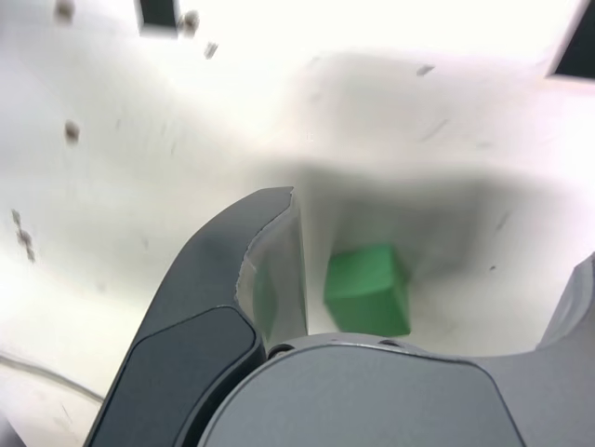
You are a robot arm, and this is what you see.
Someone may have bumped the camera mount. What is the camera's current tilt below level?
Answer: 54°
